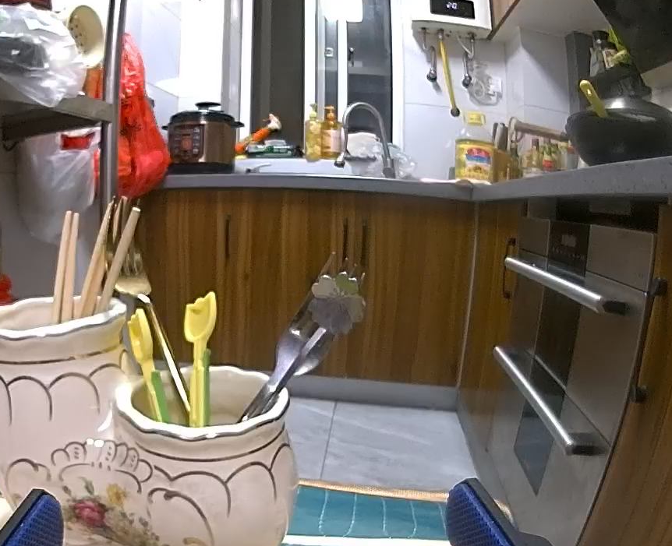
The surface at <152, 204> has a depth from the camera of 1.6 m.
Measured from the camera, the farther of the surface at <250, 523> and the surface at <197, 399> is the surface at <197, 399>.
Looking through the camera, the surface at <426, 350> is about 1.6 m away.
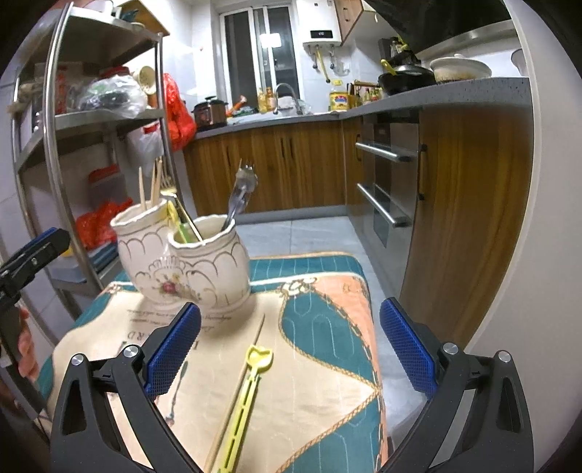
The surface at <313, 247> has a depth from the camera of 1.4 m.
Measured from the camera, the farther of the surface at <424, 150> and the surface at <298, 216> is the surface at <298, 216>.
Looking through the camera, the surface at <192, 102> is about 1.6 m away.
